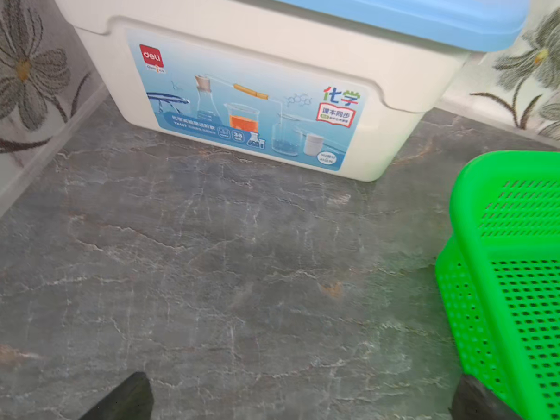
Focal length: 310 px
(1) depth of pixel 133,352
Measure in mm. Just the number.
Solution: 226
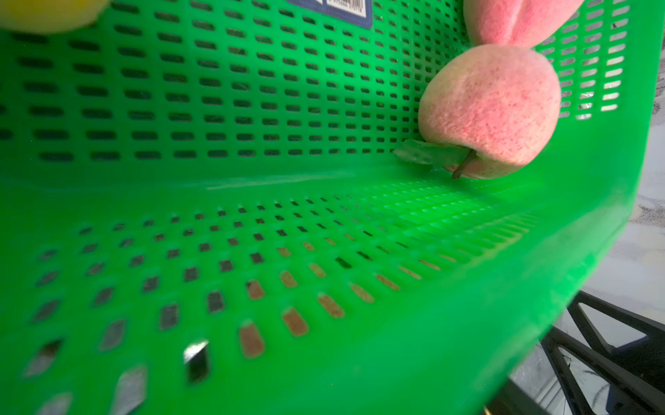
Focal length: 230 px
(2) depth of pixel 136,26
Measure in mm. Just the number.
Solution: 77
